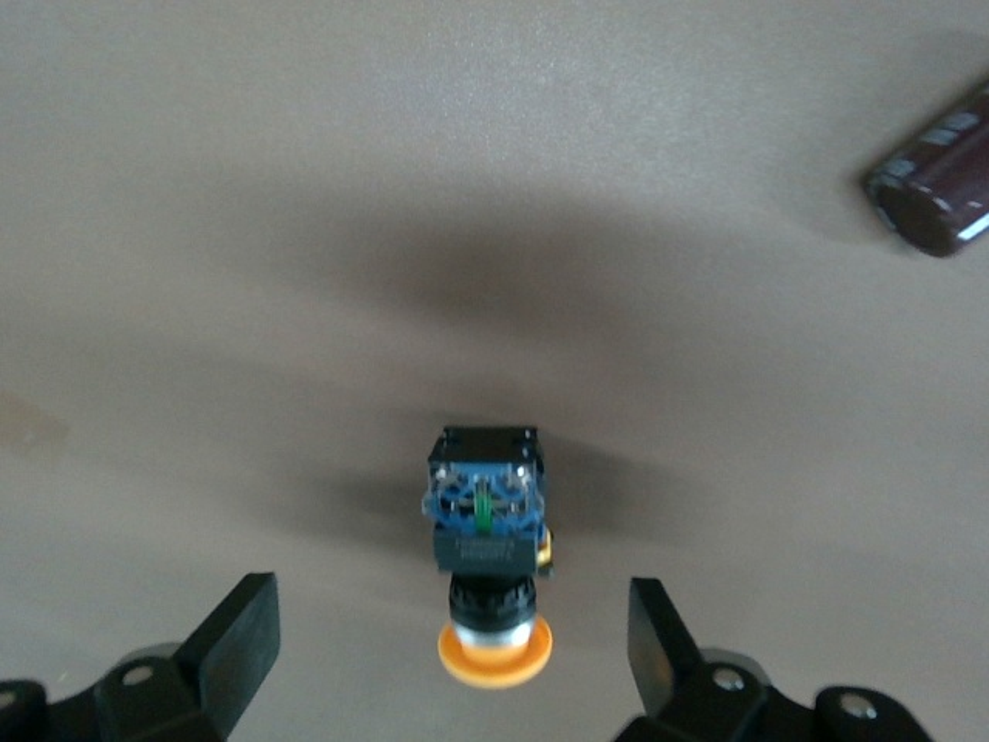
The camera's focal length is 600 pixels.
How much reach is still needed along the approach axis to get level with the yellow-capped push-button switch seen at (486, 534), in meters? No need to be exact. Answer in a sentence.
In the pointing direction, the distance still to close between the jaws and the yellow-capped push-button switch seen at (486, 534) is 0.02 m.
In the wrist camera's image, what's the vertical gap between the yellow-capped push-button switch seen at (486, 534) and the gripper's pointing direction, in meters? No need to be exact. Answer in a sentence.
Aligning the fingers with the yellow-capped push-button switch seen at (486, 534), as seen in the wrist camera, takes a vertical move of 0.01 m up.
